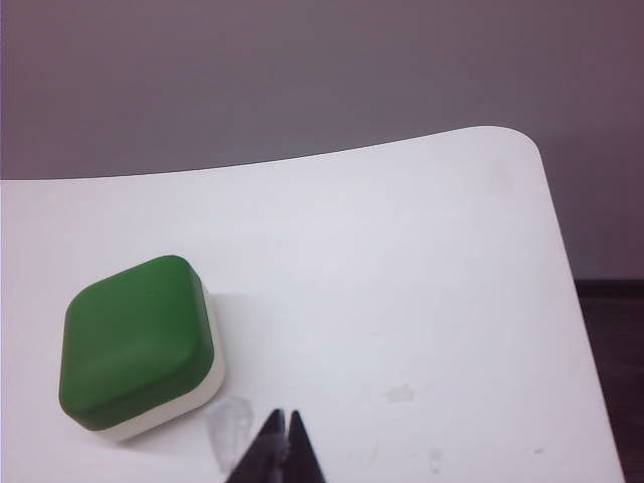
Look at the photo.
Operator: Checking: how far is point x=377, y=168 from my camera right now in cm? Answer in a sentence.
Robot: Point x=377, y=168 lies at roughly 41.8 centimetres from the camera.
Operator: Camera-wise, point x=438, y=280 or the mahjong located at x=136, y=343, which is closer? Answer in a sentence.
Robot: Of point x=438, y=280 and the mahjong located at x=136, y=343, nearest the camera position is the mahjong located at x=136, y=343.
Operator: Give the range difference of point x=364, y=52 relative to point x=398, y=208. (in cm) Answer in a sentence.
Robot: The distance from the camera to point x=364, y=52 exceeds that to point x=398, y=208 by 27.8 centimetres.
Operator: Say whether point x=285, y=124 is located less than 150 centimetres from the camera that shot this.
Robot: Yes.
